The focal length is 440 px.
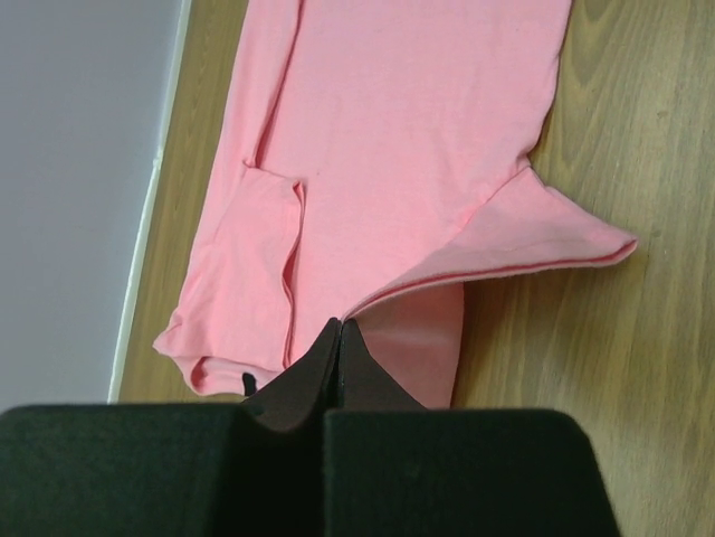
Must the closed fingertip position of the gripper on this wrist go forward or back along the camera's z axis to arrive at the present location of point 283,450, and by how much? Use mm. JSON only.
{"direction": "back", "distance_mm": 104}

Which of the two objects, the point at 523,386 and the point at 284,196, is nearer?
the point at 523,386

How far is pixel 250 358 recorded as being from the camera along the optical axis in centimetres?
39.7

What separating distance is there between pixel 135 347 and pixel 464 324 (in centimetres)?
47.2

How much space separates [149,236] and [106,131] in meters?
0.15

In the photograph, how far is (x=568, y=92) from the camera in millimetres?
246

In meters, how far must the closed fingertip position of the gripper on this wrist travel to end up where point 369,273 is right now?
0.17

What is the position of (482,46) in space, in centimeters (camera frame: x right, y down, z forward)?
(7.9, -14.9, 28.3)

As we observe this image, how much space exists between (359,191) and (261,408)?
280 millimetres

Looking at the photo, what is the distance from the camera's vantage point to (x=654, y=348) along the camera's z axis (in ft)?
0.68

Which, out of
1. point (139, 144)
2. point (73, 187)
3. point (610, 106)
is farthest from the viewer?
point (139, 144)

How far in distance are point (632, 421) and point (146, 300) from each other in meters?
0.54

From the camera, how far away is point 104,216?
0.58 metres

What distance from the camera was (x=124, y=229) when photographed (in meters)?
0.60

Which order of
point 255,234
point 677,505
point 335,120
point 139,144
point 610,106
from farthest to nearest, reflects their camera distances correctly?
point 139,144 > point 255,234 > point 335,120 > point 610,106 > point 677,505

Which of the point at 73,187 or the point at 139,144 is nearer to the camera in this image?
the point at 73,187

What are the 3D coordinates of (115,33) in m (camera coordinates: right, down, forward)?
(-0.317, -0.312, 0.558)

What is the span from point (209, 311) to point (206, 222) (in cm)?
9.7

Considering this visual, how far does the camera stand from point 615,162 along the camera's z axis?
22.7 cm

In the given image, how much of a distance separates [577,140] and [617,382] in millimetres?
130

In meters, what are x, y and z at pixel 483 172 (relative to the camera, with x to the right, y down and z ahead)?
(0.076, -0.063, 0.272)

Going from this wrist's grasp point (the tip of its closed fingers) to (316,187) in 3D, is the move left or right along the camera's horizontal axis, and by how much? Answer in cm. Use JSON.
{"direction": "left", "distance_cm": 3.2}

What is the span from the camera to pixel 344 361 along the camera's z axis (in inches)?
4.08

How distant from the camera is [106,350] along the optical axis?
612 millimetres

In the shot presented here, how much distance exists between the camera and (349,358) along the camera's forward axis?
10.5 centimetres

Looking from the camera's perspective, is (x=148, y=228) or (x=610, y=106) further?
(x=148, y=228)

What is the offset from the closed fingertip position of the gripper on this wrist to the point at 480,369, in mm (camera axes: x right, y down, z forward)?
(78, 41, 112)
